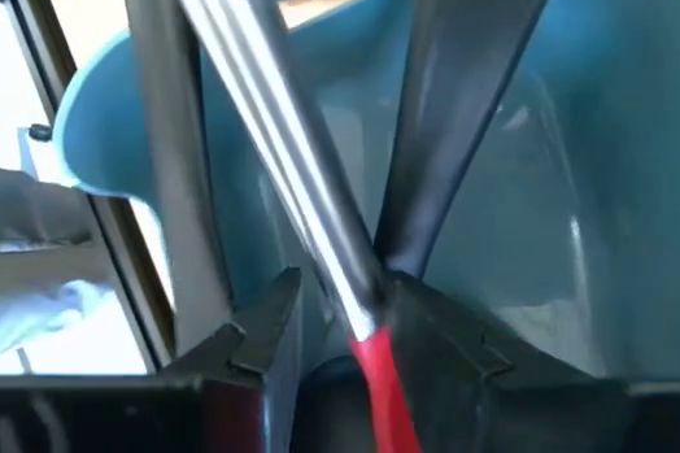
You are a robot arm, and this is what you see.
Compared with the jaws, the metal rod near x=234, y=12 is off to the left.
